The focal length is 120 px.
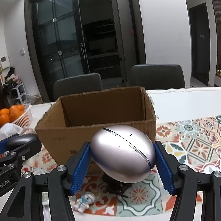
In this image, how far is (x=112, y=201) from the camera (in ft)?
0.67

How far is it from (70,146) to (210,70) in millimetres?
3074

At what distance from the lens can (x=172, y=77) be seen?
0.73 metres

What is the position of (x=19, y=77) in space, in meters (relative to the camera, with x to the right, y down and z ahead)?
(-1.497, -0.531, 1.566)

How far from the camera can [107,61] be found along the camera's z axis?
126.34 inches

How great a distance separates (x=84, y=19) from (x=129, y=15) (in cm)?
221.2

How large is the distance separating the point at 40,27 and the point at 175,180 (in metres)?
2.02

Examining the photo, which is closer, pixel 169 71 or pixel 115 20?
pixel 169 71

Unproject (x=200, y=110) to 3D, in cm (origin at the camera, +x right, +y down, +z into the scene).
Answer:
(36.1, 0.0, 40.4)

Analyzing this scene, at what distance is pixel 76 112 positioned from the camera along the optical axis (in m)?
0.35

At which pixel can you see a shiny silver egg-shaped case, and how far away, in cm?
(122, 153), 9.0 cm

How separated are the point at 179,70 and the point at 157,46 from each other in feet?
2.18

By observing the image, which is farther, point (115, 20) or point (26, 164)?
point (115, 20)

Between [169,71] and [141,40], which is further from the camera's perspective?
[141,40]

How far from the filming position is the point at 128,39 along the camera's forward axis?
139.0 centimetres

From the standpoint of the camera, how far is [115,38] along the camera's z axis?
116.86 inches

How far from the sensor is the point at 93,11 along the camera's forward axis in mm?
2534

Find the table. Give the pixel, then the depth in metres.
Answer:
(209,102), 0.439 metres

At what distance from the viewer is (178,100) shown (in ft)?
1.67

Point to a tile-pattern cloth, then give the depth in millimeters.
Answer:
[220, 140], 256 millimeters
